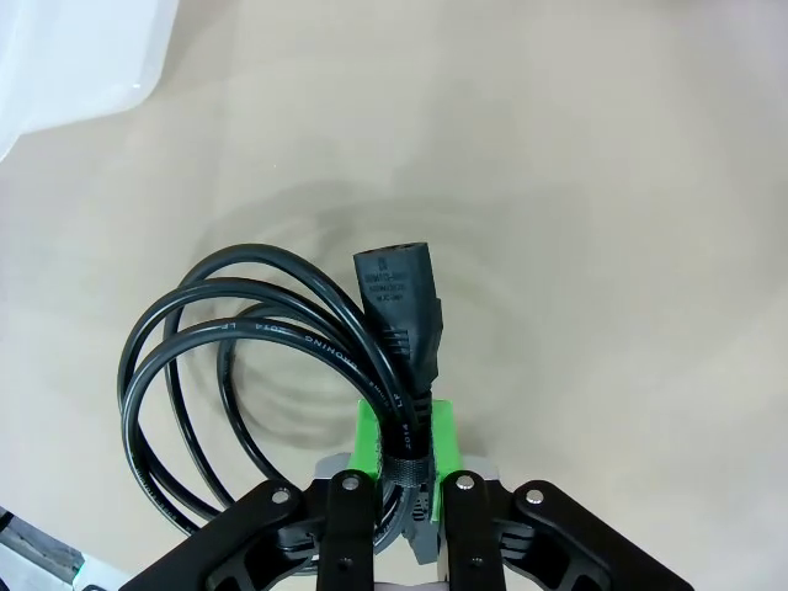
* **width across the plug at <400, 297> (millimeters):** 18
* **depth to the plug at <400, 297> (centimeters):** 12.6
